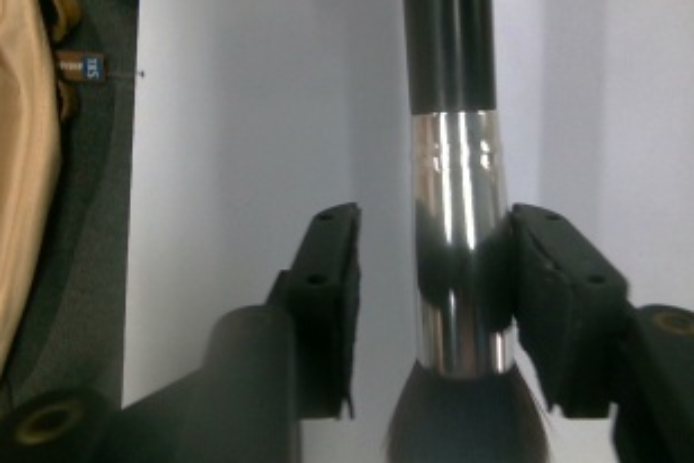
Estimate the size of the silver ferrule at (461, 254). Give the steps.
Actual size ≈ 4.9 cm
Edge pixels: (457, 114), (466, 377)
Size in pixels = √((466 − 457)² + (377 − 114)²) = 263 px
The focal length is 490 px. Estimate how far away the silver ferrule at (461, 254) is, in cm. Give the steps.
Depth = focal length × actual size ÷ size in pixels = 490 × 4.9 ÷ 263 = 9.1 cm
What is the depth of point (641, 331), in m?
0.066
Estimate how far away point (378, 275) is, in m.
0.172
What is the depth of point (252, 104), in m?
0.169
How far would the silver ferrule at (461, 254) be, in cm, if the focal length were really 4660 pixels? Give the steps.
Depth = focal length × actual size ÷ size in pixels = 4660 × 4.9 ÷ 263 = 86.8 cm
